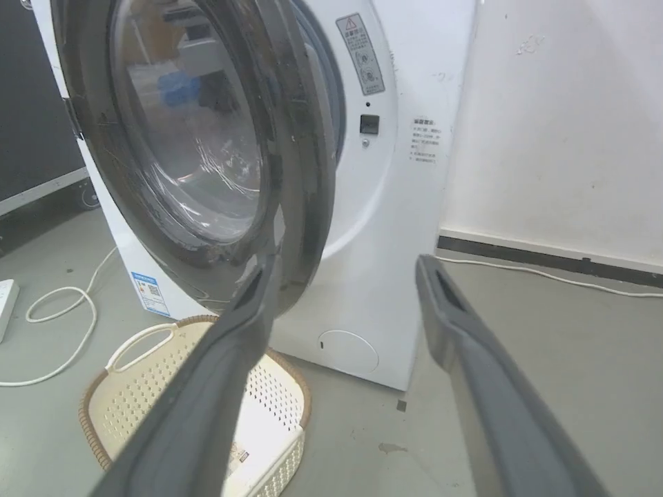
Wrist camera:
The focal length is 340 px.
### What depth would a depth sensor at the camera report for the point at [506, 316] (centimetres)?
Around 79.7 centimeters.

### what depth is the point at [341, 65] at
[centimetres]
Around 37.6 centimeters.

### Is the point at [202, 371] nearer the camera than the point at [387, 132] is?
Yes.

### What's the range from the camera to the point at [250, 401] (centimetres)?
Around 61.3 centimeters.

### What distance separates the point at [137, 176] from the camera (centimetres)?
Around 52.6 centimeters.

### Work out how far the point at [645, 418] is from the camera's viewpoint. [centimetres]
Around 57.1 centimeters.

